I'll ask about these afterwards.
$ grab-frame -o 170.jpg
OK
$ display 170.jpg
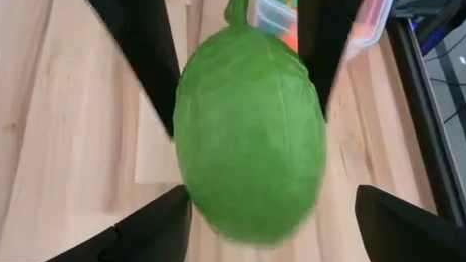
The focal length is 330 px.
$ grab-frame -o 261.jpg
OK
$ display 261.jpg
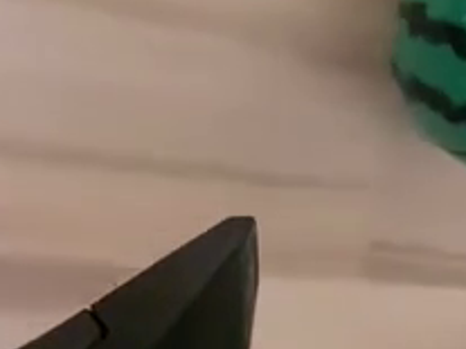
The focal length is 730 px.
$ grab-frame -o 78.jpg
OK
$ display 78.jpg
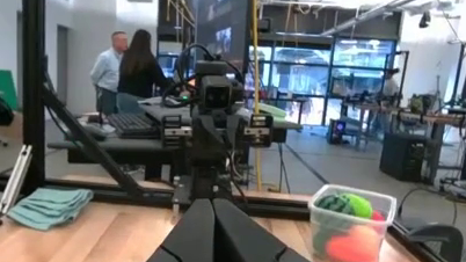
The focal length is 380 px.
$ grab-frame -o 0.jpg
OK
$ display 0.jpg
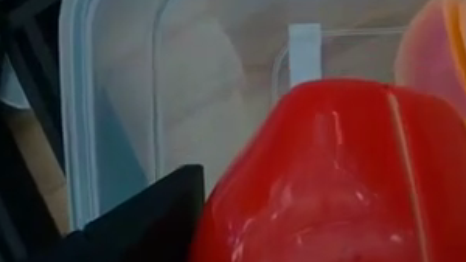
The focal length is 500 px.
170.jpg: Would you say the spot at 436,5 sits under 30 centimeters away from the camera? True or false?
False.
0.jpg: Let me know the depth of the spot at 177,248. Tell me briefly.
9.0 centimeters from the camera.
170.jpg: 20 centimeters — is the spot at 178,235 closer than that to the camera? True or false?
True.
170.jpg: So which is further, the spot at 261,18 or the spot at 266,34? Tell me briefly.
Probably the spot at 261,18.
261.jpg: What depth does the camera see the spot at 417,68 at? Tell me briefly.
Approximately 16.2 centimeters.
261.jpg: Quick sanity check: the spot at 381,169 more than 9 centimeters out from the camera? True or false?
True.
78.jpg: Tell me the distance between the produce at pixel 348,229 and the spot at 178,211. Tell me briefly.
Close to 32.0 centimeters.
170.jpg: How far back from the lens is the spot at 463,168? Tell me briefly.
The spot at 463,168 sits about 133.5 centimeters away.
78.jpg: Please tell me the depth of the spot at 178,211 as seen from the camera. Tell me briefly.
About 74.0 centimeters from the camera.
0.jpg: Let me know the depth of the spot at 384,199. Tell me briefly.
That's 7.1 centimeters.
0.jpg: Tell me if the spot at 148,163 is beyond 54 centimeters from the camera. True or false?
False.
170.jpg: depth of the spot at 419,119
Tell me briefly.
Roughly 34.6 centimeters.
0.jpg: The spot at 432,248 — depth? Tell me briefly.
About 6.8 centimeters.
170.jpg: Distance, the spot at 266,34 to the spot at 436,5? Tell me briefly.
The distance is about 40.7 centimeters.
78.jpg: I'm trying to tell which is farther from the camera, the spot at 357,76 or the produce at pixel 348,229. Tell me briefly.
The spot at 357,76 is deeper.
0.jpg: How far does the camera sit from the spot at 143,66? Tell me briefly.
Depth: 20.9 centimeters.
